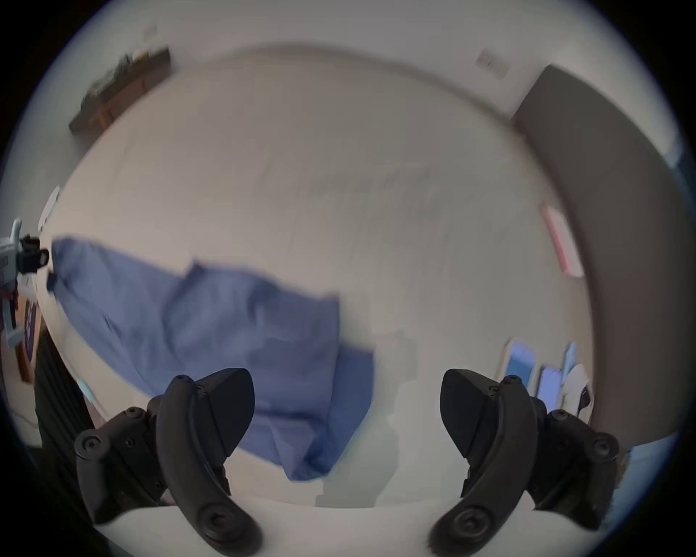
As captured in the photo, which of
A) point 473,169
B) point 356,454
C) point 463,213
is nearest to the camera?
point 356,454

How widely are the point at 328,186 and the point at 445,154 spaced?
27.9cm

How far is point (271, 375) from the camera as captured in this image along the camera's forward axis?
0.606ft

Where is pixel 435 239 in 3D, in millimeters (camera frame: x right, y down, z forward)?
(123, -55, 269)

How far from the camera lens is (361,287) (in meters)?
0.230

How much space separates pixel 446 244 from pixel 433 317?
109 millimetres

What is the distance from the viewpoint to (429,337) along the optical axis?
224 mm

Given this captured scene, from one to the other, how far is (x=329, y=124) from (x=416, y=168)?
18.6 centimetres

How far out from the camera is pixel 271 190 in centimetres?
25.3

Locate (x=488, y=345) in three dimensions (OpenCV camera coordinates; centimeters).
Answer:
(19.4, 9.2, 23.2)

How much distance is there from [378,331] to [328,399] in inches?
3.53

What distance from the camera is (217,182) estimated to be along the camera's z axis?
0.246m

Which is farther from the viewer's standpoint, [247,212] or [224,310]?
[247,212]

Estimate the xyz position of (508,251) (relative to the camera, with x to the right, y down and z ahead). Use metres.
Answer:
(0.288, -0.049, 0.295)

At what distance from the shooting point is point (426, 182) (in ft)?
0.999

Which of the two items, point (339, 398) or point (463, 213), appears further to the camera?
point (463, 213)

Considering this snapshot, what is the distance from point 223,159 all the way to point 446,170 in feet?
1.301

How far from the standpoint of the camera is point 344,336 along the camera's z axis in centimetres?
21.0

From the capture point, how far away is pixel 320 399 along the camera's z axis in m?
0.186

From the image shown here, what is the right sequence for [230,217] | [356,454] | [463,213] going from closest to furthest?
[356,454], [230,217], [463,213]

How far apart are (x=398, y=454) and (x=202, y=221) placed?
38.1cm

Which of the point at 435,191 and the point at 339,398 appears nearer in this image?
the point at 339,398

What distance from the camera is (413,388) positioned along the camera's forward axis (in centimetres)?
20.4
